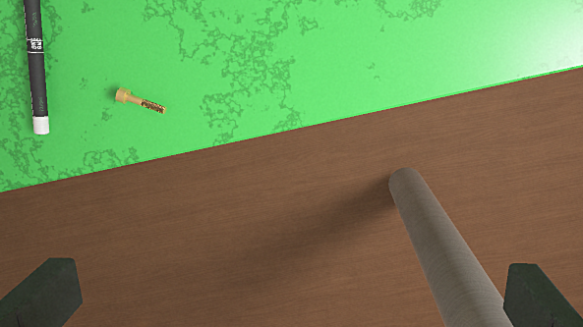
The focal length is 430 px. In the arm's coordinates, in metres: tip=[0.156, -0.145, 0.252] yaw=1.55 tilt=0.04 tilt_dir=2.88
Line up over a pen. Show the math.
Pen: at (35, 52)
Where the gripper would land: (313, 117)
Gap right in the image ≈ -0.196 m
Gap up in the image ≈ 0.048 m
Image right, in the arm's axes = (cos(yaw), sin(yaw)) = (cos(1.55), sin(1.55)) = (0.021, 1.000)
Image up, in the arm's axes = (-sin(yaw), cos(yaw)) = (-1.000, 0.021)
Move = gap right × image right + gap up × image up = -0.196 × (0.021, 1.000) + 0.048 × (-1.000, 0.021) = (-0.052, -0.195) m
Target = tip + move = (0.156, -0.145) + (-0.052, -0.195) = (0.104, -0.340) m
Length of the move = √((-0.052)² + (-0.195)²) = 0.202 m
Lined up before the move (within 0.02 m)? 0.202 ≥ 0.02, so no
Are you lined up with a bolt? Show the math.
Bolt: at (127, 96)
Where the gripper would land: (313, 117)
Gap right in the image ≈ -0.134 m
Gap up in the image ≈ 0.016 m
Image right, in the arm's axes = (cos(yaw), sin(yaw)) = (cos(1.55), sin(1.55)) = (0.021, 1.000)
Image up, in the arm's axes = (-sin(yaw), cos(yaw)) = (-1.000, 0.021)
Move = gap right × image right + gap up × image up = -0.134 × (0.021, 1.000) + 0.016 × (-1.000, 0.021) = (-0.019, -0.134) m
Target = tip + move = (0.156, -0.145) + (-0.019, -0.134) = (0.137, -0.279) m
Length of the move = √((-0.019)² + (-0.134)²) = 0.135 m
Lined up (within 0.02 m)? 0.135 ≥ 0.02, so no
